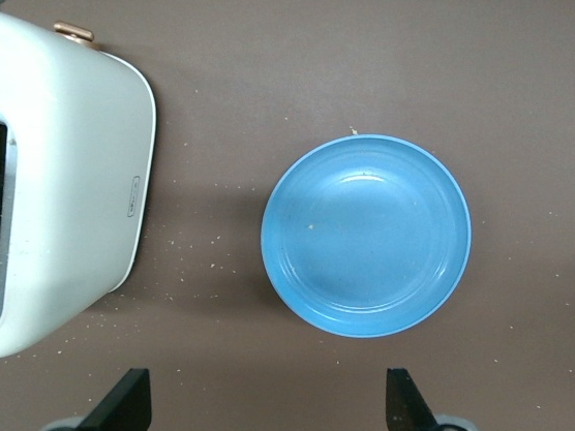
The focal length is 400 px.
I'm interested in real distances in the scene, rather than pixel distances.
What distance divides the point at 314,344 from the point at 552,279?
0.257 meters

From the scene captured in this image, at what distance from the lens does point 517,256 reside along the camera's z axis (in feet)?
1.319

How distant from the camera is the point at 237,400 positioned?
441 millimetres

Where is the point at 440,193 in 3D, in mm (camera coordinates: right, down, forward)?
(145, -21, 377)

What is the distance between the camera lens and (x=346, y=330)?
0.397m

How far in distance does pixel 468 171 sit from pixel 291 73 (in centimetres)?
19.6

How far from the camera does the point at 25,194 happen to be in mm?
239

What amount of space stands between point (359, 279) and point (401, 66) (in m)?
0.209

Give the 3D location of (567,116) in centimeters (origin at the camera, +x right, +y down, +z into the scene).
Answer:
(26.7, -9.5, 37.6)

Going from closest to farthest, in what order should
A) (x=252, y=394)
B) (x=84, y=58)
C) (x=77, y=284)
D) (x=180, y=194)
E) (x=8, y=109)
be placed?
(x=8, y=109) < (x=84, y=58) < (x=77, y=284) < (x=180, y=194) < (x=252, y=394)

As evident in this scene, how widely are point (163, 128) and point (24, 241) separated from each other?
0.181 metres

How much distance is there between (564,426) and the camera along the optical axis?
434 mm

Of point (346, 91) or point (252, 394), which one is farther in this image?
point (252, 394)

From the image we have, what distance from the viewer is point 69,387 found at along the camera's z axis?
0.445 metres

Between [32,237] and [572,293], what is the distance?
48.6cm

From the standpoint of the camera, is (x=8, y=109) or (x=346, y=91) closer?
(x=8, y=109)

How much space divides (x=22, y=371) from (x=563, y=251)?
594mm

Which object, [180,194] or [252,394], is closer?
[180,194]

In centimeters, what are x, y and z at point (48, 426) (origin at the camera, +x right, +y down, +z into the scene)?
(-27.4, 24.2, 45.5)

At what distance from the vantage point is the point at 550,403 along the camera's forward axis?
43.0 centimetres

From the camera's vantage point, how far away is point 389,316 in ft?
1.309

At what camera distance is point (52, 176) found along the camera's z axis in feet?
0.796

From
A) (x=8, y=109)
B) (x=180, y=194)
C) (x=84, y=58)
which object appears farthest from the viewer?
(x=180, y=194)
